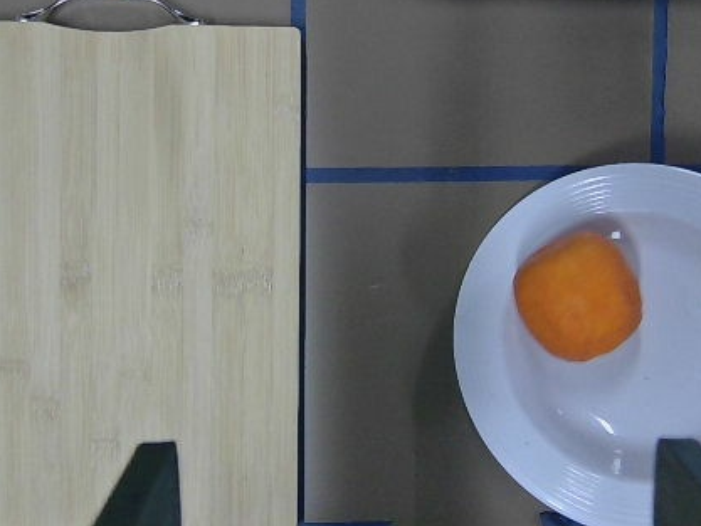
If the left and right halves of the photo were swapped, would the orange at (577, 288) end up in the left half?

yes

On which side should I place a label so it sits over the orange at (577, 288), right or left?

right

